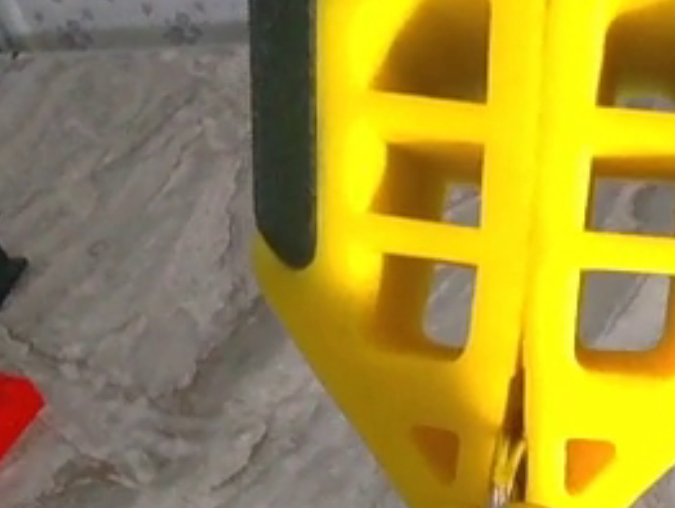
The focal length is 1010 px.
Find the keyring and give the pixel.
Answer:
(503, 470)

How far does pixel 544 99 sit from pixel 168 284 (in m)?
0.532

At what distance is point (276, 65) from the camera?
9.0 centimetres

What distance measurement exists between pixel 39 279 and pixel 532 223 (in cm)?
58.7

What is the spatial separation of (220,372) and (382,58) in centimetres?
45.8

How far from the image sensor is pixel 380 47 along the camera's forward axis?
0.090 meters

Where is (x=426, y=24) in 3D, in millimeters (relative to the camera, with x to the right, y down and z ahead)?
(8, -21, 92)

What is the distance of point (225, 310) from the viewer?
574mm

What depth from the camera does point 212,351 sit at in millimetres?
552

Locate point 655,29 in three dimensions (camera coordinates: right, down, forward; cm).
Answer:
(2.8, -2.0, 8.6)

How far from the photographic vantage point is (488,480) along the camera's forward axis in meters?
0.095

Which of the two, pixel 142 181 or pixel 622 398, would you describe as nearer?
pixel 622 398

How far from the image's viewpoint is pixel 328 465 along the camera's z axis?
0.476 m

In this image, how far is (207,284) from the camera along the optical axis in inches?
23.38

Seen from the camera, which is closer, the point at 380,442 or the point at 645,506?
the point at 380,442

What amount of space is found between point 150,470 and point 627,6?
454 millimetres

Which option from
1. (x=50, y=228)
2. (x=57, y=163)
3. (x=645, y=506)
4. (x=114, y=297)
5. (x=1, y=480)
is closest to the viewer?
(x=645, y=506)

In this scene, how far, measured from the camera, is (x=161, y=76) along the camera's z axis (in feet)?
2.614
